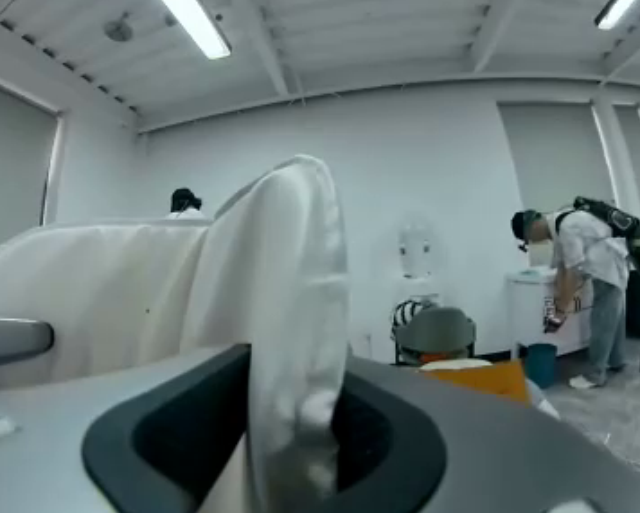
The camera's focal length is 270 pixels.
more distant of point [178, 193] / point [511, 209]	point [511, 209]
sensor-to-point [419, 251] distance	2.17 metres
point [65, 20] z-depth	0.99 metres
